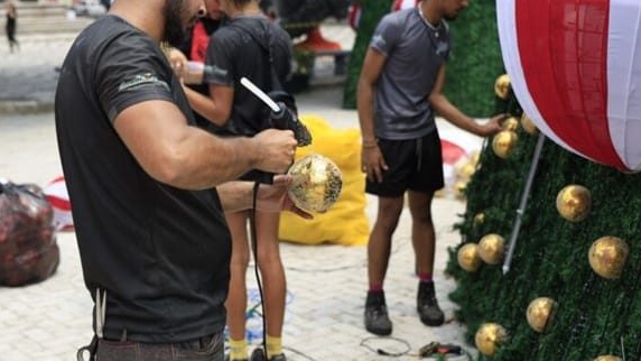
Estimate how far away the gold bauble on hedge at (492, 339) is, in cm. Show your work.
Edge pixels: (490, 322), (490, 356)
Actual span ≈ 15.2 cm
Span in the image = 356 − 322 = 34 px
Focal length ≈ 910 px
Distance from the camera = focal length × actual span / span in the image = 910 × 15.2 / 34 = 406.8 cm
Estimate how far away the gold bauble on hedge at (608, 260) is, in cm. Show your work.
Edge pixels: (608, 235), (608, 279)
Actual span ≈ 15.5 cm
Span in the image = 279 − 235 = 44 px
Distance from the camera = focal length × actual span / span in the image = 910 × 15.5 / 44 = 320.6 cm
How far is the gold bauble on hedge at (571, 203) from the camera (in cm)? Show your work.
Edge pixels: (573, 184), (573, 222)
Actual span ≈ 15.0 cm
Span in the image = 222 − 184 = 38 px
Distance from the camera = focal length × actual span / span in the image = 910 × 15.0 / 38 = 359.2 cm
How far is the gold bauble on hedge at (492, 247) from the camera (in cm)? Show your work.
Edge pixels: (491, 233), (491, 264)
Actual span ≈ 15.2 cm
Span in the image = 264 − 233 = 31 px
Distance from the camera = focal length × actual span / span in the image = 910 × 15.2 / 31 = 446.2 cm
